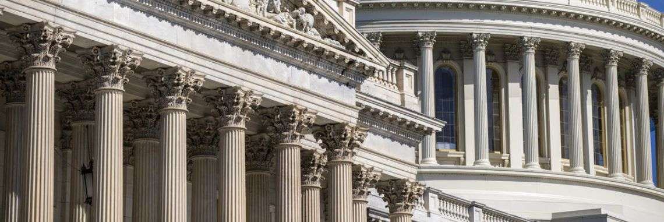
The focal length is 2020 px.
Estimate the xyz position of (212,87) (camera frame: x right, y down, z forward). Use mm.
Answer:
(-3645, -713, 61719)

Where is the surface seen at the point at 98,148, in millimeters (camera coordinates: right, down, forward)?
(-6445, 1030, 55719)

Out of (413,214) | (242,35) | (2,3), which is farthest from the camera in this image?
(413,214)

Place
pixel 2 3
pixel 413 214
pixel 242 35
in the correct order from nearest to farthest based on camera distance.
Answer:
pixel 2 3 → pixel 242 35 → pixel 413 214

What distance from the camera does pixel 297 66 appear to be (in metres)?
65.1

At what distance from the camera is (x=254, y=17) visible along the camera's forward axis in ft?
204

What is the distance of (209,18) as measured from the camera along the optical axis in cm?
6066

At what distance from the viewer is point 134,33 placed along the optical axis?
5747 cm

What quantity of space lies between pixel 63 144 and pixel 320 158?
959 centimetres

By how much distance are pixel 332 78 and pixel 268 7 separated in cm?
434

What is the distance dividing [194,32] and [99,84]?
4.96 meters

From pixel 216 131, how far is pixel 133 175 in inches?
134

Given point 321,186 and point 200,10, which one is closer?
point 200,10

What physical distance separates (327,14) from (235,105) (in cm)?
598

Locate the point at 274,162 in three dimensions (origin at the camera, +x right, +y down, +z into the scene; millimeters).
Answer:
(-1936, 1712, 67375)

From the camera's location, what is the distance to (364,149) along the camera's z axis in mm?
71562

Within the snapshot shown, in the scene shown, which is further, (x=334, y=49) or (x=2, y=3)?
(x=334, y=49)

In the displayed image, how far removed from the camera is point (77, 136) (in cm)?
6075

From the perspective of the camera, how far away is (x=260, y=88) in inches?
2484

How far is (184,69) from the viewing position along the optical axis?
59469 millimetres

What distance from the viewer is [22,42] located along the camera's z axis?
54.1 meters

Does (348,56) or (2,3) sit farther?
(348,56)

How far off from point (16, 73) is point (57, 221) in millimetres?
6526
